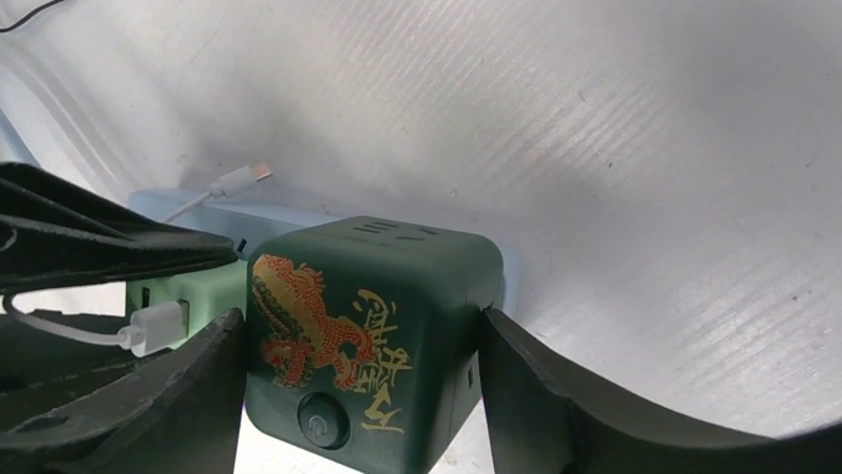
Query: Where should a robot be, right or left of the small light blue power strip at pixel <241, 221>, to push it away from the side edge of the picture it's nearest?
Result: Left.
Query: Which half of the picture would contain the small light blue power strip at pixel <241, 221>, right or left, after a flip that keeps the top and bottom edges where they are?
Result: Right.
